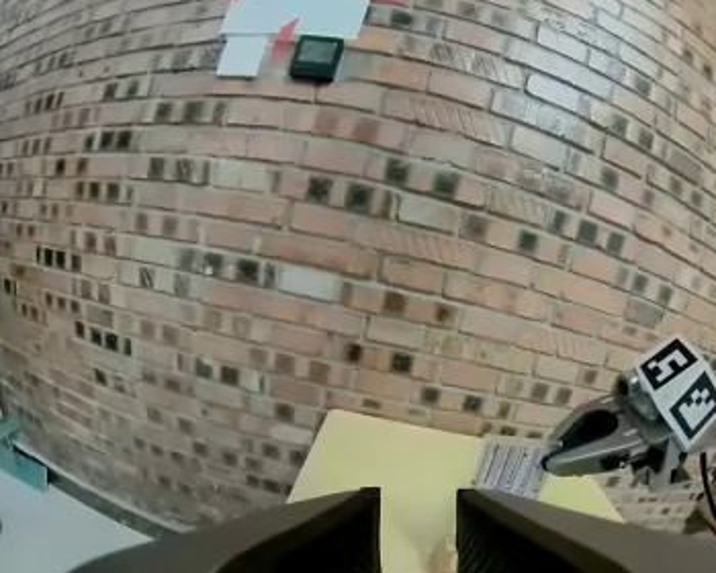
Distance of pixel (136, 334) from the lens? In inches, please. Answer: 27.0 inches.
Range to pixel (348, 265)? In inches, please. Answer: 23.5 inches.
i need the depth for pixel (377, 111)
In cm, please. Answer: 55.2 centimetres.
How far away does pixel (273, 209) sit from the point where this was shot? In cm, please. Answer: 60.2 centimetres.
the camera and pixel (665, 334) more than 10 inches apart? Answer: Yes.
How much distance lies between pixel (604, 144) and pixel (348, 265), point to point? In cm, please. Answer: 57.3 centimetres.
